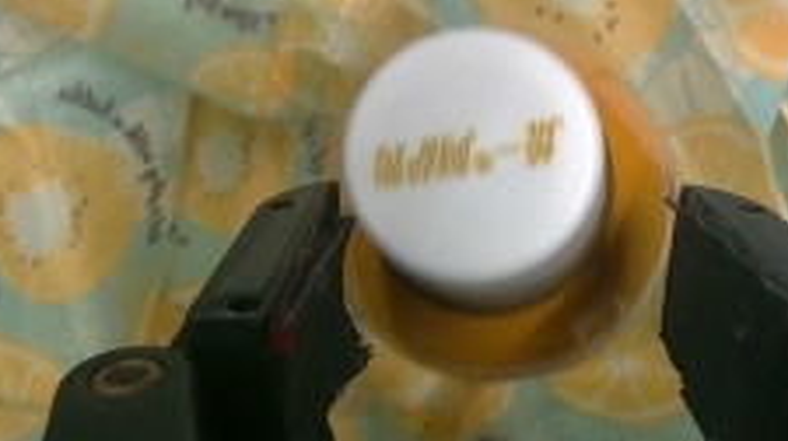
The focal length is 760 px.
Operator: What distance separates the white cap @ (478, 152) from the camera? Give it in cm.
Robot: approximately 9 cm
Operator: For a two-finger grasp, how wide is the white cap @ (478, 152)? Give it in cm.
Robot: approximately 3 cm
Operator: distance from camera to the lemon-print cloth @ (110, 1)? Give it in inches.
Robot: approximately 7 in
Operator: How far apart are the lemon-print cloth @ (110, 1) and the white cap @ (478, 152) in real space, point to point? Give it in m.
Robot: approximately 0.13 m
